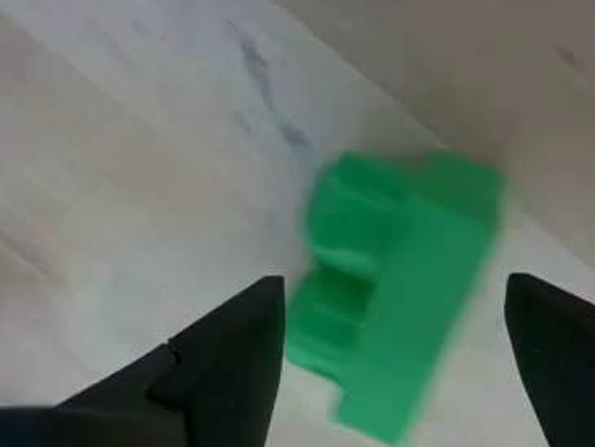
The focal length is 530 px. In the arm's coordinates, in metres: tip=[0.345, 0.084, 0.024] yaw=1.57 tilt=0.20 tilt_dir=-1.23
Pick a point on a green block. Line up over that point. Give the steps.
Green block: at (406, 292)
Spot straight below the gripper: (395, 277)
Error right in the image ≈ 0.002 m
Error up in the image ≈ -0.004 m
Image right, in the arm's axes = (cos(yaw), sin(yaw)) = (cos(1.57), sin(1.57)) = (0.001, 1.000)
Image up, in the arm's axes = (-sin(yaw), cos(yaw)) = (-1.000, 0.001)
Move = error right × image right + error up × image up = 0.002 × (0.001, 1.000) + (-0.004) × (-1.000, 0.001) = (0.004, 0.002) m
Goal = tip + move = (0.345, 0.084) + (0.004, 0.002) = (0.349, 0.086) m
Length of the move = √(0.004² + 0.002²) = 0.004 m
Lined up already (within 0.02 m)? 0.004 < 0.02, so yes
